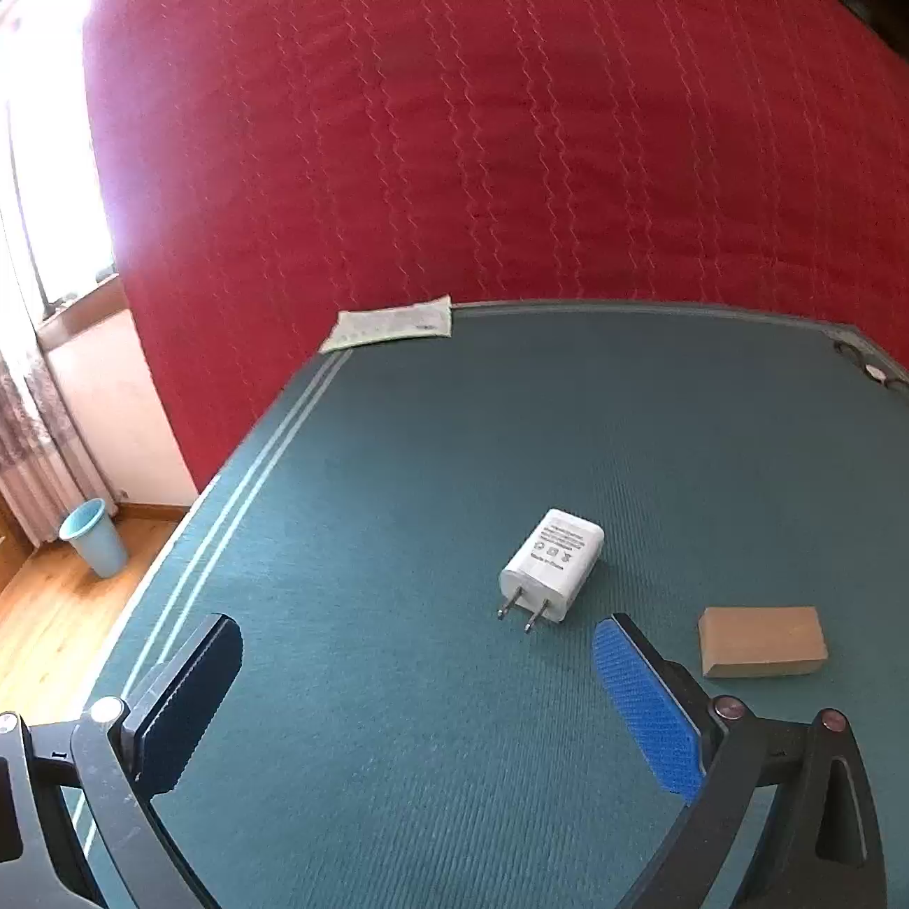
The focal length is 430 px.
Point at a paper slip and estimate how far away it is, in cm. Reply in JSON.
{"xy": [419, 320], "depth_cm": 45.9}
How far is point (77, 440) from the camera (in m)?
1.33
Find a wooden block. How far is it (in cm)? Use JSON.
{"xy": [746, 642], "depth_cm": 12.5}
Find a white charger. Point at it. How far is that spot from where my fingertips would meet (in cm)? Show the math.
Where the fingertips would meet: at (420, 605), depth: about 13.1 cm
White charger: at (544, 575), depth: about 16.1 cm
Forward = object depth - fingertip depth = 16.1 - 13.1 = 3.0 cm
Right of the fingertips: about 4.8 cm
Down from the fingertips: about -0.3 cm
Straight-line distance = sqrt(forward^2 + right^2 + down^2) = sqrt(3.0^2 + 4.8^2 + (-0.3)^2) = 5.7 cm
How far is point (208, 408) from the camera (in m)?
0.70
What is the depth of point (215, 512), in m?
0.27
